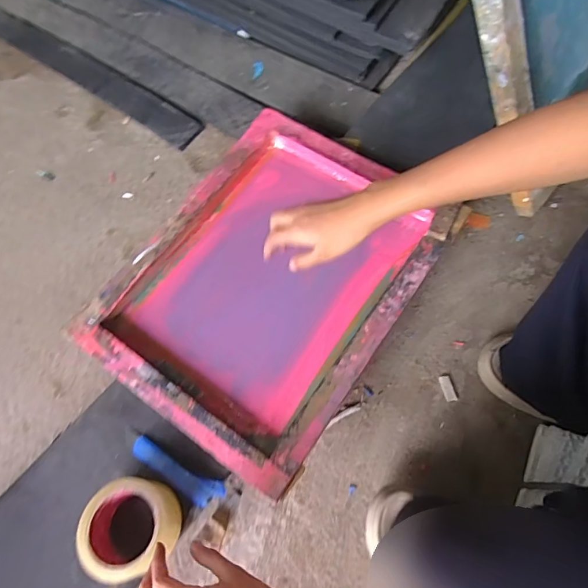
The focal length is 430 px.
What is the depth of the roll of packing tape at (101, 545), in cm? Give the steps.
Endpoints: (129, 476), (129, 582)
True size ~ 12.1 cm
Apparent size = 582 - 476 = 106 px
Distance from the camera = focal length * true size / apparent size = 430 * 12.1 / 106 = 49.1 cm
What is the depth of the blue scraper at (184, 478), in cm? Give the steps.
Endpoints: (133, 444), (224, 498)
True size ~ 13.0 cm
Apparent size = sqrt((224 - 133)**2 + (498 - 444)**2) = 106 px
Distance from the camera = focal length * true size / apparent size = 430 * 13.0 / 106 = 52.7 cm
